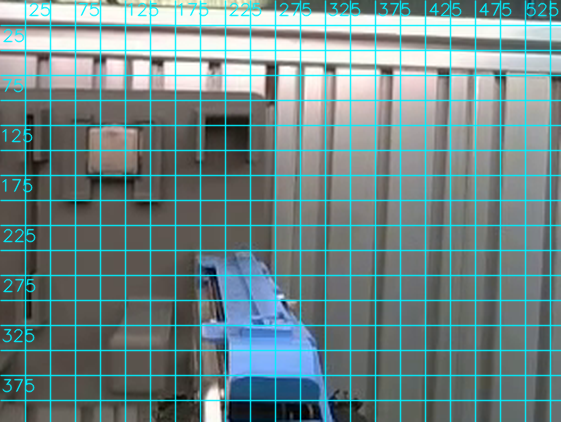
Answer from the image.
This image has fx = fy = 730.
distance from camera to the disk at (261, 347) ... 5.9 inches.
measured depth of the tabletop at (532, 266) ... 20.8 inches.
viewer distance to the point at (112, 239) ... 19.2 inches.
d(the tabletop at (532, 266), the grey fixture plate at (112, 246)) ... 11.5 inches.
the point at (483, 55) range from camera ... 20.2 inches.
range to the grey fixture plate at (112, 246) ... 19.2 inches.
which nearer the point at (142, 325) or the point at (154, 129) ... The point at (142, 325).
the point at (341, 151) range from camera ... 20.0 inches.
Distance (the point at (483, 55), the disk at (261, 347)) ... 16.3 inches.
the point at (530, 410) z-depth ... 21.1 inches.
